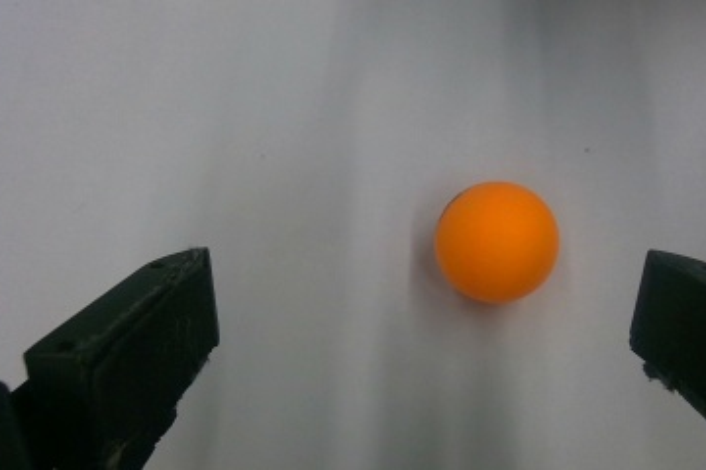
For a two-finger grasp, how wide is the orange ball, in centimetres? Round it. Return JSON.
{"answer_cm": 4}

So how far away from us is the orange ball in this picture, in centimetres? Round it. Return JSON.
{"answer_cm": 13}

